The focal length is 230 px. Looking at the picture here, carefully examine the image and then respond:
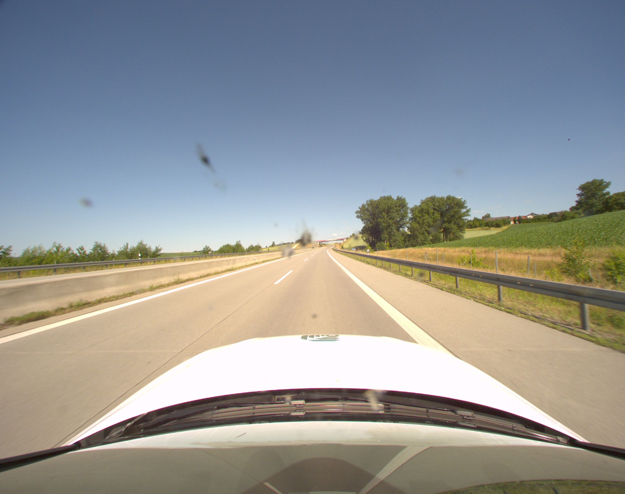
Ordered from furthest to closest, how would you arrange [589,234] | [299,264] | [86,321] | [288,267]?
1. [589,234]
2. [299,264]
3. [288,267]
4. [86,321]

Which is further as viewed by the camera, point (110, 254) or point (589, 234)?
point (589, 234)

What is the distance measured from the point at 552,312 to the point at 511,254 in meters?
27.3

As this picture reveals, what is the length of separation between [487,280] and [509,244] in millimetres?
42852

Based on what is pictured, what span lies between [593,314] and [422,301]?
3.31 meters

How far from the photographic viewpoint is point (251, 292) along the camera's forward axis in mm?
8031

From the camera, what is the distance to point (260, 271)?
15582 mm

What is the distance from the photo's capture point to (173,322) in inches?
192

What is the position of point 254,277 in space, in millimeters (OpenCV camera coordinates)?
(-3409, 1681, 12695)

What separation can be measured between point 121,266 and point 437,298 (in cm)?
2966

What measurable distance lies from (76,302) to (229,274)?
809 cm

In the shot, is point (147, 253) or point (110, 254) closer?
point (110, 254)

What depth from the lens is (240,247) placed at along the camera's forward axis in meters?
61.9

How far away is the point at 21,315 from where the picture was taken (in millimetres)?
5123

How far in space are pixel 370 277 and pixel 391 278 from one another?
3.76ft

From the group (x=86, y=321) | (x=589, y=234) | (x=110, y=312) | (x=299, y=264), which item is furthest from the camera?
(x=589, y=234)

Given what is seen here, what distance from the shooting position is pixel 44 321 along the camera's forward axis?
517 centimetres

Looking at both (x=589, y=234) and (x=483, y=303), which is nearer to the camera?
(x=483, y=303)

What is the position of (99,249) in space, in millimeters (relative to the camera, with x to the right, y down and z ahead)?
(-26111, 461, 28069)

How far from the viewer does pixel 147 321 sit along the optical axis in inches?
195

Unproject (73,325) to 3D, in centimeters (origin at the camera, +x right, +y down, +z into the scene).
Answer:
(-501, 163, 481)

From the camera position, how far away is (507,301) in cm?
640

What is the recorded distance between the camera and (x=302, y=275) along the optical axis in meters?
13.0
